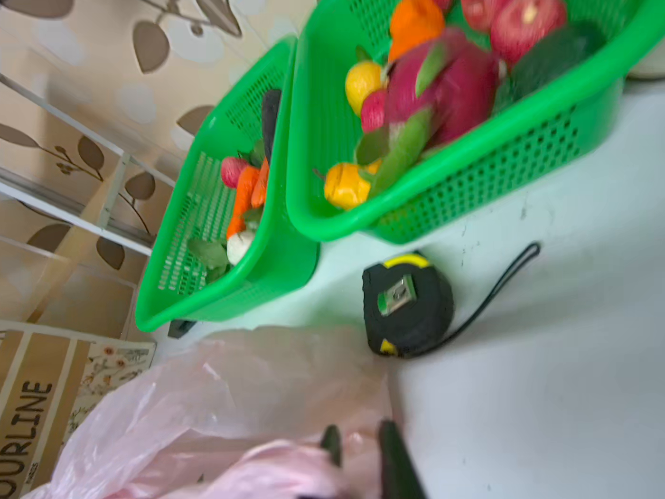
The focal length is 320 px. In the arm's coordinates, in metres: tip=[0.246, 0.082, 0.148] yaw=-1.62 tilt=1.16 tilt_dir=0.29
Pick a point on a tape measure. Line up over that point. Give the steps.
Tape measure: pixel (407, 303)
Spot straight below the gripper: (499, 460)
Gap right in the picture: about -0.032 m
Gap up in the picture: about 0.091 m
Picture right, in the arm's axes = (cos(yaw), sin(yaw)) = (cos(-1.62), sin(-1.62)) = (-0.049, -0.999)
Picture up, in the arm's axes = (-sin(yaw), cos(yaw)) = (0.999, -0.049)
Move = gap right * picture right + gap up * picture up = -0.032 * (-0.049, -0.999) + 0.091 * (0.999, -0.049) = (0.092, 0.028) m
New position = tip + move = (0.246, 0.082) + (0.092, 0.028) = (0.338, 0.110) m
Length of the move = sqrt(0.092^2 + 0.028^2) = 0.096 m
Already lined up (within 0.02 m)? 0.096 >= 0.02, so no
